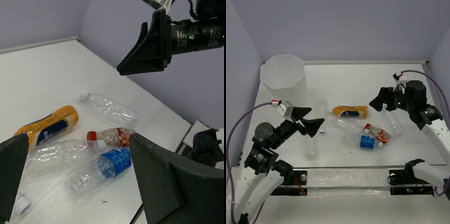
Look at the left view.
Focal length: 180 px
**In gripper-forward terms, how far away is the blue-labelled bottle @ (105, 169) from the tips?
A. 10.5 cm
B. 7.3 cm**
A.

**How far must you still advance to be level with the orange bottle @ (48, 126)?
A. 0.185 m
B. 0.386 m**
A.

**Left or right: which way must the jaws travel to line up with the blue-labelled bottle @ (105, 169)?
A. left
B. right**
B.

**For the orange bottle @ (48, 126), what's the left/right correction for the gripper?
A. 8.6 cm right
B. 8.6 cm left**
B.

